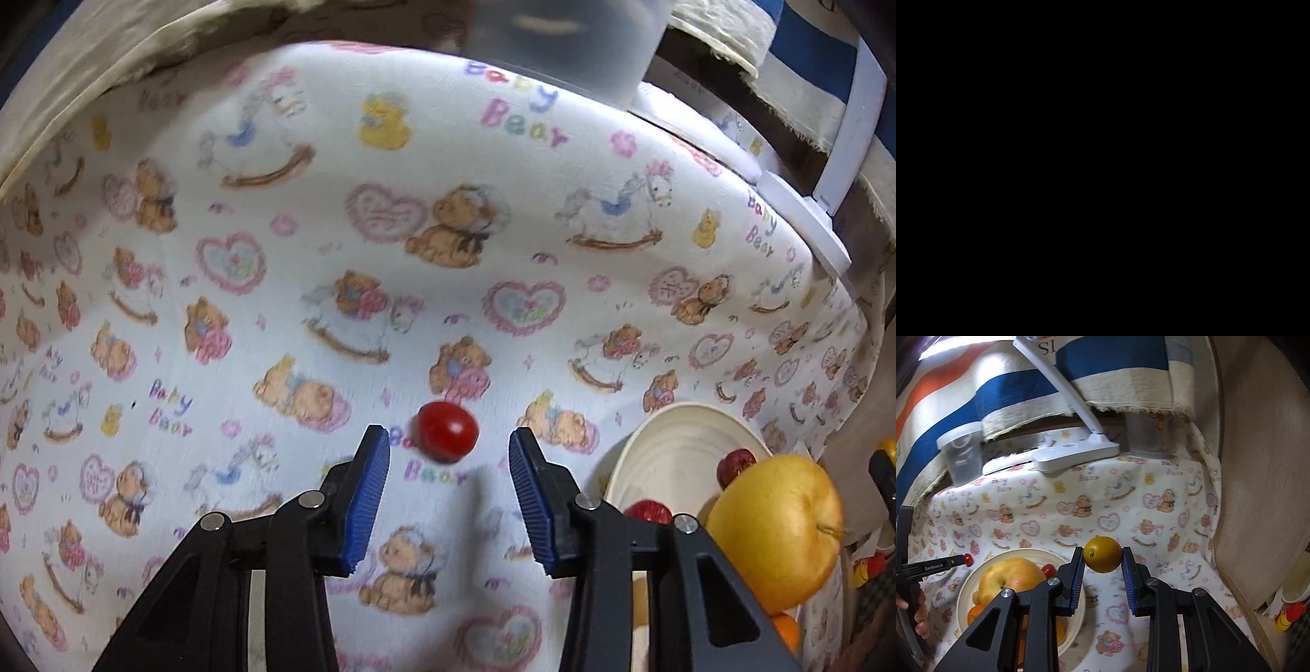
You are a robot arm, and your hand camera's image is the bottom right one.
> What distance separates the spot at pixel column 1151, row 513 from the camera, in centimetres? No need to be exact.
Around 24 cm.
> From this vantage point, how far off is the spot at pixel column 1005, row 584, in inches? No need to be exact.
Around 5 in.
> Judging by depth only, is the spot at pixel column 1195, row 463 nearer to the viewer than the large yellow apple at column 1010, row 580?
No.
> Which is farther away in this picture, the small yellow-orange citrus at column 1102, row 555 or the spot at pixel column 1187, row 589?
The spot at pixel column 1187, row 589.
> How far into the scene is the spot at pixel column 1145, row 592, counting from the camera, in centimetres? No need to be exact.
Around 7 cm.
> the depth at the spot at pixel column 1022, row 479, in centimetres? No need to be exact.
Around 21 cm.
